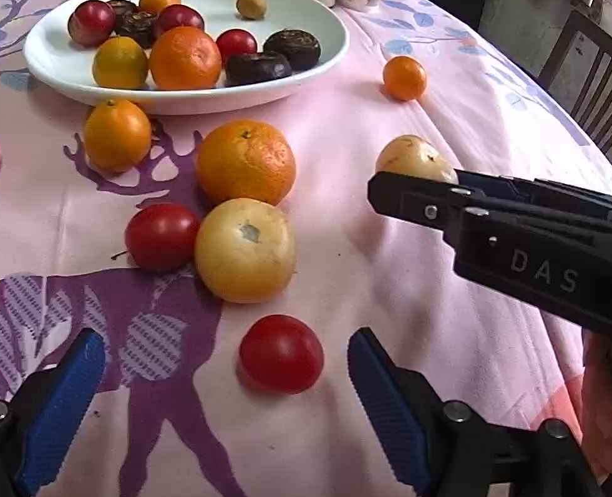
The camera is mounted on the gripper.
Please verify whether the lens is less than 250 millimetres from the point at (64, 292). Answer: yes
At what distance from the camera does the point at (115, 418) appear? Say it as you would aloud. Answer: one hundred twenty-one millimetres
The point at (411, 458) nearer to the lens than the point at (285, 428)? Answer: yes
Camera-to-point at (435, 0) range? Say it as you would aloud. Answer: one thousand one hundred forty-eight millimetres
